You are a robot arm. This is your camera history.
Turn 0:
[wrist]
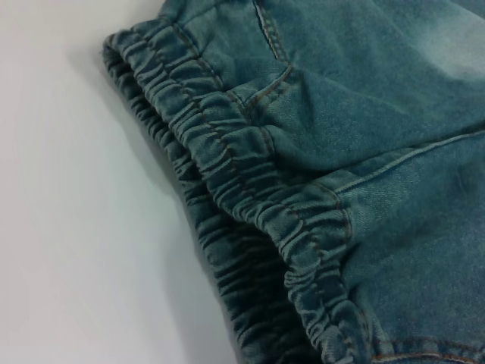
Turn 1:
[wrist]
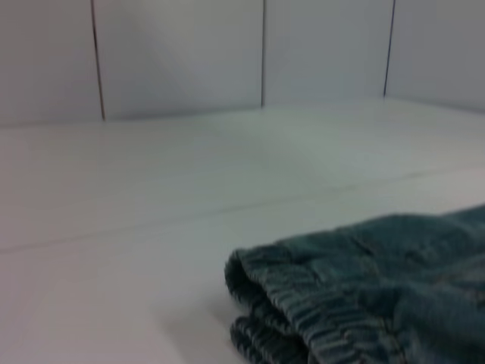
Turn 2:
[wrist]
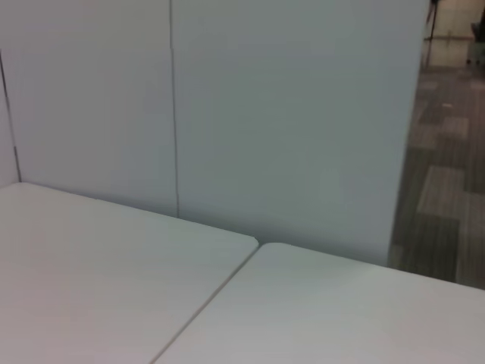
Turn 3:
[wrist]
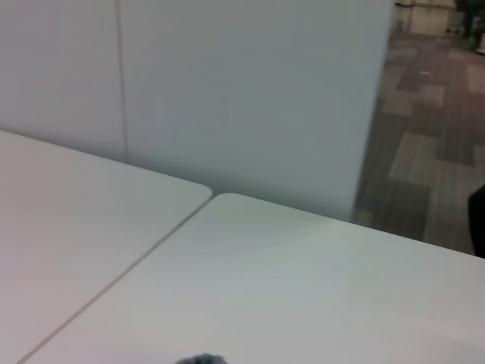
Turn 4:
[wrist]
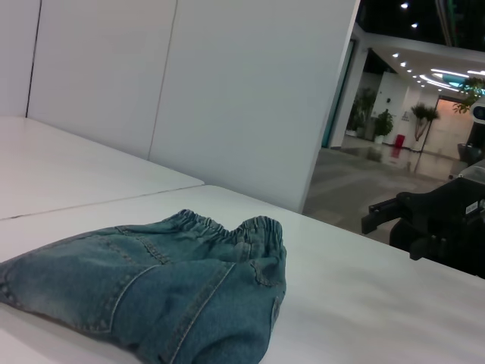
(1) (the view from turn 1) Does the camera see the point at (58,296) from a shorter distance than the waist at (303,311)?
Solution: no
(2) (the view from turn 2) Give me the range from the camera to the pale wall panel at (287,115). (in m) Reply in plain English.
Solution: Approximately 0.732 meters.
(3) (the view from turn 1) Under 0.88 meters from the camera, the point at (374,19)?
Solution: no
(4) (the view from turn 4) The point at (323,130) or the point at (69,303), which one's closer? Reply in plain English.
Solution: The point at (69,303) is the nearer one.
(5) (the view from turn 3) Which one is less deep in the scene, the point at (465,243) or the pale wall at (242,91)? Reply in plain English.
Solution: The pale wall at (242,91) is closer.
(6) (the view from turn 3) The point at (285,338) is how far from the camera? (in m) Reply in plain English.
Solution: Roughly 0.447 meters from the viewpoint.
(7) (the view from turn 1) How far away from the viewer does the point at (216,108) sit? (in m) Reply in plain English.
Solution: Its depth is about 1.095 meters.
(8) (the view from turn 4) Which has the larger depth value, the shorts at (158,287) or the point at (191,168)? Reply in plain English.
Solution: The point at (191,168) is deeper.
